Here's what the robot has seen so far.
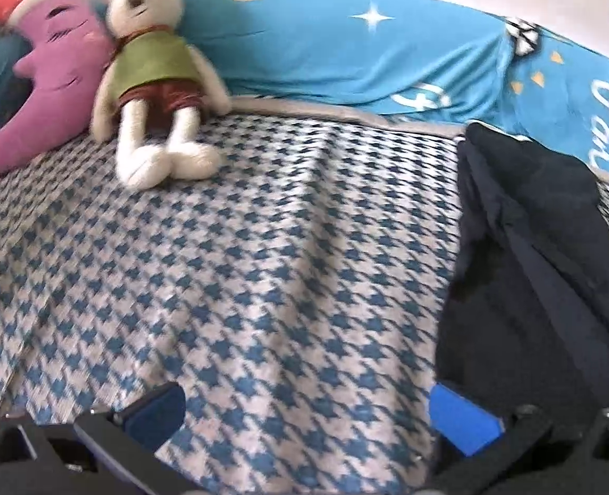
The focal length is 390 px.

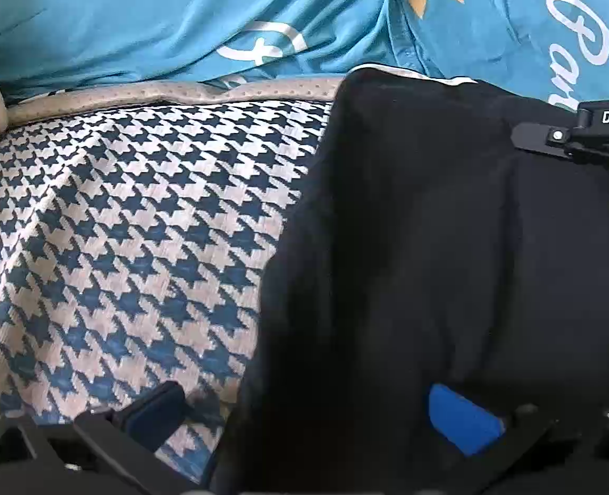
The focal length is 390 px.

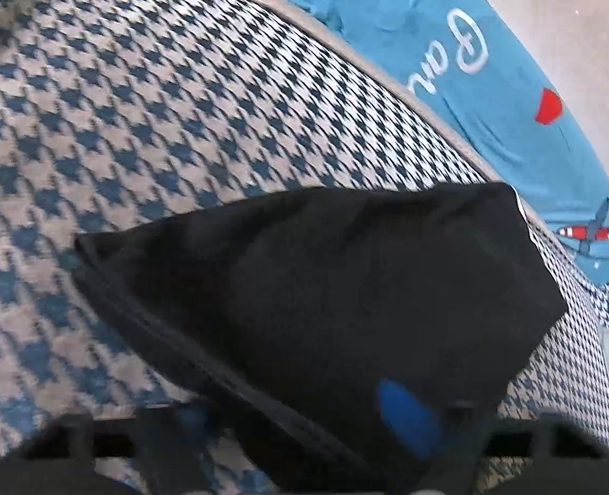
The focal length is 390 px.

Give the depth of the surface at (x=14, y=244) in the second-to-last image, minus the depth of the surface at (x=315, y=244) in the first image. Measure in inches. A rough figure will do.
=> -4 in
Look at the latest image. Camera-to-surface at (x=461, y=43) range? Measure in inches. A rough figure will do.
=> roughly 16 in
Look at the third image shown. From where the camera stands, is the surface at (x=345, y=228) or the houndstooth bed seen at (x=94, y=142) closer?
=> the houndstooth bed seen at (x=94, y=142)
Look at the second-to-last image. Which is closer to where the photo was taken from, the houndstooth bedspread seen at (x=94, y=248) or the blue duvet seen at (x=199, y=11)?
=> the houndstooth bedspread
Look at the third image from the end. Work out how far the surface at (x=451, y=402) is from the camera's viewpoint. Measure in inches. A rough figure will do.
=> roughly 4 in
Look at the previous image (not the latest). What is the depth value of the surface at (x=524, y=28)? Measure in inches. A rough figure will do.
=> roughly 10 in
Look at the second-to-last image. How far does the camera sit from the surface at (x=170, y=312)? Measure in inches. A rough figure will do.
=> roughly 7 in
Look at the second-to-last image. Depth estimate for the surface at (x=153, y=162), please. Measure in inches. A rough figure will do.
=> roughly 9 in
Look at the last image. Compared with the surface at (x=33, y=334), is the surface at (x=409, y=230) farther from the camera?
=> yep
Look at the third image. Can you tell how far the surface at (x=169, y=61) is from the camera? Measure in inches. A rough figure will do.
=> roughly 9 in
